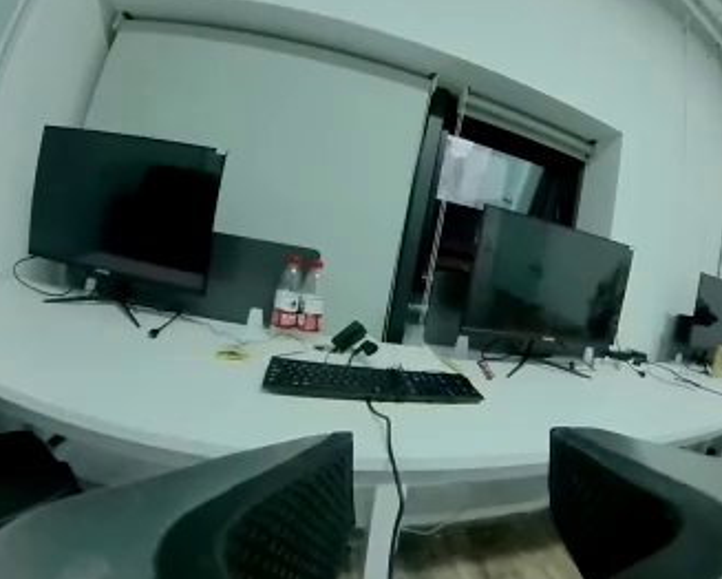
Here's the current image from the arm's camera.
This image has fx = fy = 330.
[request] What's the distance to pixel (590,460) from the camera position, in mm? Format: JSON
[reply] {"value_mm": 61}
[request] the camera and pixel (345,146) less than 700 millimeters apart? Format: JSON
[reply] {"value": false}
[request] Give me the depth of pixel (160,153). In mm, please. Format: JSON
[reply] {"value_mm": 771}
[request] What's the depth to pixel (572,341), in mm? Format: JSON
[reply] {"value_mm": 918}
